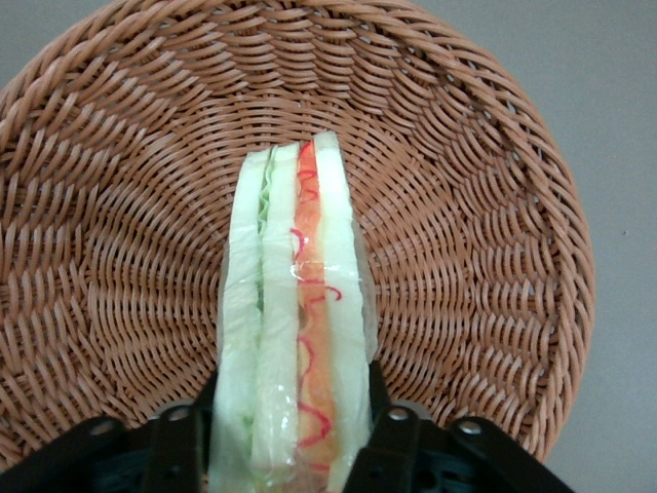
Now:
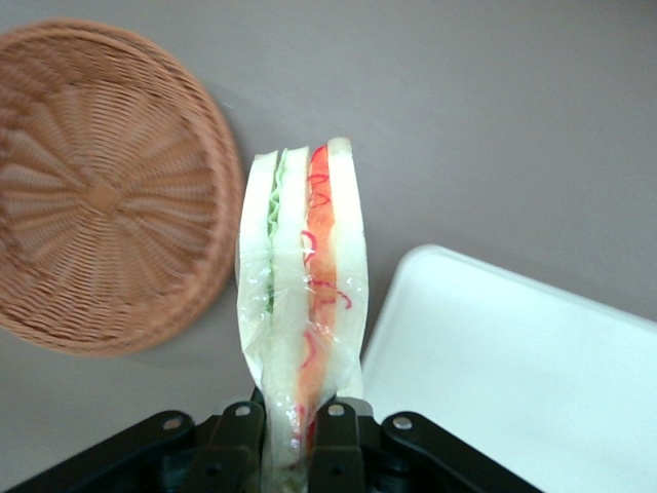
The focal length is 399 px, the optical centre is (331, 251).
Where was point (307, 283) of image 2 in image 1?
moved
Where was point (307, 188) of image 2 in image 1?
moved
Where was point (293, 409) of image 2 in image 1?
moved
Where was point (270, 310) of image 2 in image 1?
moved
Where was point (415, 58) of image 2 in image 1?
out of view
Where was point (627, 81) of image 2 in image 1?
out of view
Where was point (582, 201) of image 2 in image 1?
out of view
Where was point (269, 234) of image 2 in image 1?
moved
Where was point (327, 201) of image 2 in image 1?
moved
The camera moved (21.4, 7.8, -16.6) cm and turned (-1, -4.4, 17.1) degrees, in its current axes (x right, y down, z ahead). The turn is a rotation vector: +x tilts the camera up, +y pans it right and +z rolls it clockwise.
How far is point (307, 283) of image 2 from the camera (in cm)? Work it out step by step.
In image 1: it moved, so can't triangulate
Depth ≈ 14.3 cm
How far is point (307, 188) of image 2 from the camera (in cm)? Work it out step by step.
In image 1: it moved, so can't triangulate
Depth ≈ 17.1 cm
